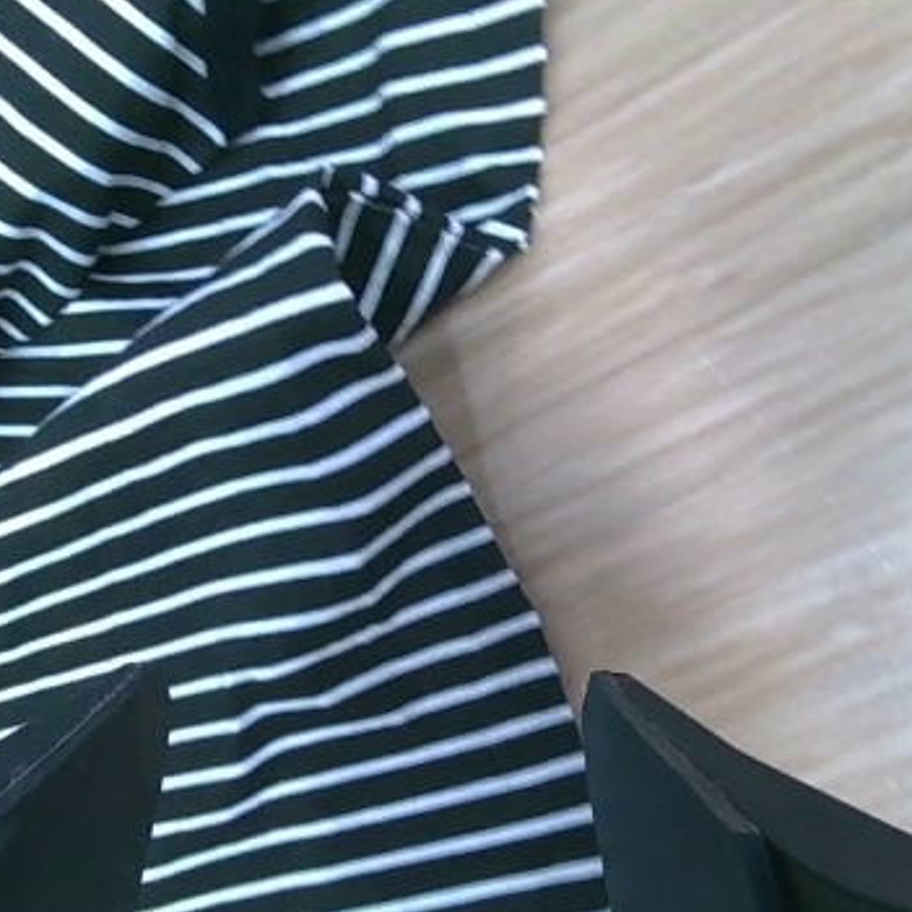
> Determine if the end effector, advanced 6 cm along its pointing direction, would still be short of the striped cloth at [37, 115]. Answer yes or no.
yes
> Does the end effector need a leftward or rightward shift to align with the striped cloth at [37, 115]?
left
